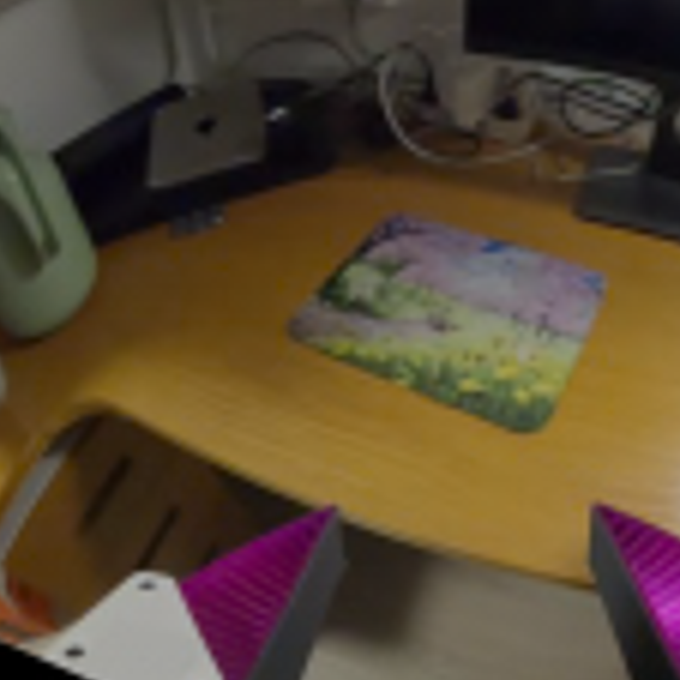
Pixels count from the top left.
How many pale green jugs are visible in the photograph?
There is one pale green jug visible.

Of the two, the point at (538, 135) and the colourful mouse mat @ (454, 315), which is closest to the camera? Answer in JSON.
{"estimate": "colourful mouse mat @ (454, 315)"}

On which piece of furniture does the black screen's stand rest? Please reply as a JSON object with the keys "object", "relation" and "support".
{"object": "stand of the black screen", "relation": "on", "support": "wooden desk"}

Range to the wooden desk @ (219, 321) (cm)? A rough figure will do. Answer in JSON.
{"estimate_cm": 55}

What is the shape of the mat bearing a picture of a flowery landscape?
The mat is rectangular with rounded corners.

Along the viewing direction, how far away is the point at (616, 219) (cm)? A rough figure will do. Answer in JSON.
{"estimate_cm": 55}

